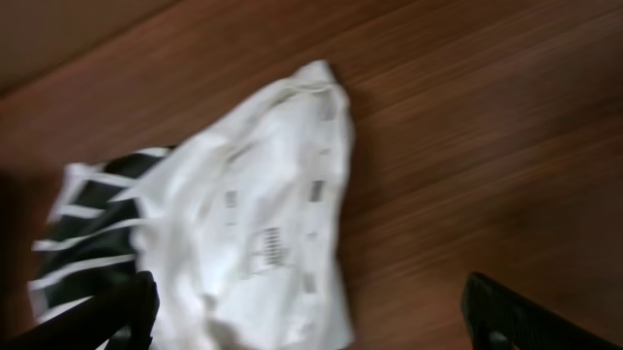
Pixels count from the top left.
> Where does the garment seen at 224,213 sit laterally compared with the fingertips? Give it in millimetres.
Left: 61 millimetres.
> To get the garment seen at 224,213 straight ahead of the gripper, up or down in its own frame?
Down.
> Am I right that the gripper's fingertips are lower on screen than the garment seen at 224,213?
Yes.
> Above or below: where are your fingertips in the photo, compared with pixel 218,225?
Below.
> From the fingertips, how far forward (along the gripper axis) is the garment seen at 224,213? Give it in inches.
Approximately 4.5 inches.
